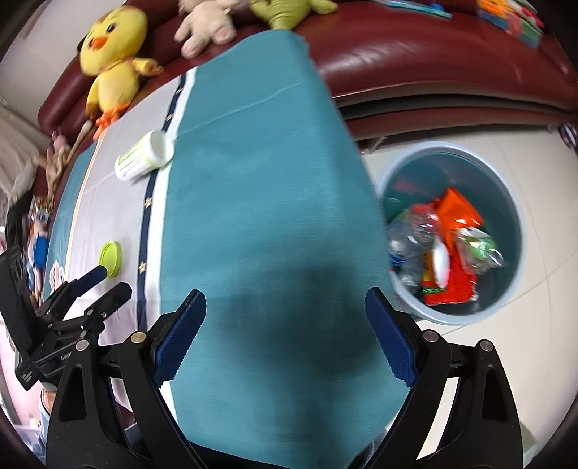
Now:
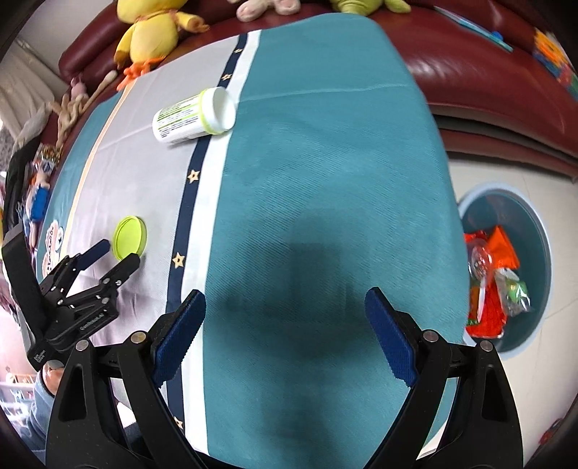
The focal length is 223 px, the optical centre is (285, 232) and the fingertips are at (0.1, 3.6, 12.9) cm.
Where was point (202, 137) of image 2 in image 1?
[153, 171]
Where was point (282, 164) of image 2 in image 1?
[202, 179]
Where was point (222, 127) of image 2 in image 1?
[164, 160]
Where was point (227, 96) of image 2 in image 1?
[165, 135]
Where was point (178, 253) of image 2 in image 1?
[141, 263]
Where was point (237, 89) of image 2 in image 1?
[175, 126]
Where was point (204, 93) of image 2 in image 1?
[144, 138]
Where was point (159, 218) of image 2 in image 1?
[128, 240]
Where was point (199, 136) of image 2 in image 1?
[150, 171]
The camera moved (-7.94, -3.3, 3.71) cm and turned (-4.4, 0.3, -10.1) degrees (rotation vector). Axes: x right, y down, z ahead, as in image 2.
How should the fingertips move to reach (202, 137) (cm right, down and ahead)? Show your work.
Match in image 1: (153, 171)
Lens distortion: too large to triangulate
Depth by eye ≈ 23.3 cm
Right of the camera ≈ -9.8 cm
Down from the camera ≈ -11.3 cm
Offset = (right, down, depth) - fingertips = (-9.8, -11.3, 23.3) - (0.1, 3.6, 12.9) = (-9.9, -14.9, 10.4) cm
Between the fingers? no
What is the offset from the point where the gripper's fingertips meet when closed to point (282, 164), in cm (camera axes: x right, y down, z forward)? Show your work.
Match in image 1: (202, 179)
Lens distortion: too large to triangulate
Depth by eye ≈ 19.5 cm
Right of the camera ≈ -0.3 cm
Down from the camera ≈ -6.2 cm
Offset = (right, down, depth) - fingertips = (-0.3, -6.2, 19.5) - (0.1, 3.6, 12.9) = (-0.4, -9.8, 6.6) cm
Between the fingers? no
